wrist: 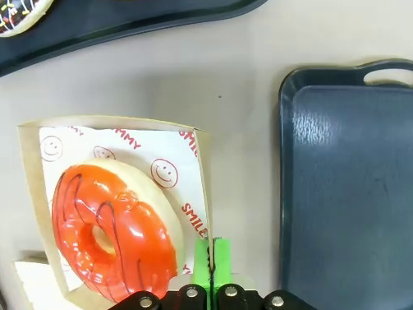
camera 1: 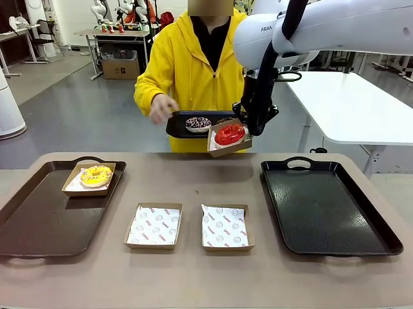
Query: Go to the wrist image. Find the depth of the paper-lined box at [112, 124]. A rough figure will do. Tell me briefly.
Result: Looks like 15 cm.
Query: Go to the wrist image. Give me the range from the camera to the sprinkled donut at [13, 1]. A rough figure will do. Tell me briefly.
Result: Maybe 26 cm.
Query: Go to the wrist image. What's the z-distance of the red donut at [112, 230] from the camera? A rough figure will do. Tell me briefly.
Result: 14 cm from the camera.
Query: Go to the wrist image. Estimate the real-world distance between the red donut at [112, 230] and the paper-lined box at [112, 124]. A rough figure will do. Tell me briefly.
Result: 5 cm or so.
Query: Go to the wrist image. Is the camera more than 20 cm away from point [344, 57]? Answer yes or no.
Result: yes
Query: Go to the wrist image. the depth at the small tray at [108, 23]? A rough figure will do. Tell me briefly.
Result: 31 cm or so.
